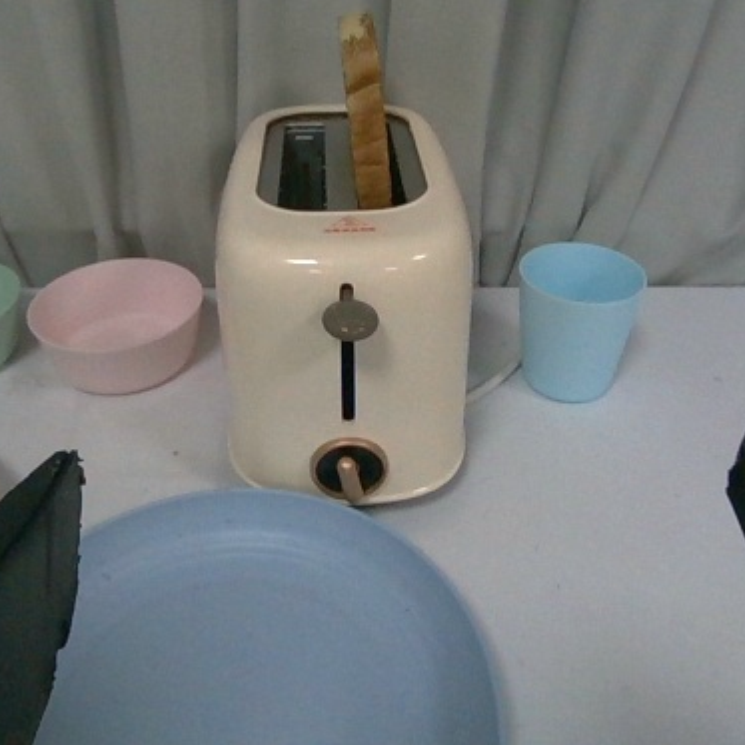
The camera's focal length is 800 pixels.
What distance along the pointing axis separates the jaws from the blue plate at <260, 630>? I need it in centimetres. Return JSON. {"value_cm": 15.9}
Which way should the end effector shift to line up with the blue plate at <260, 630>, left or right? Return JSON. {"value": "left"}
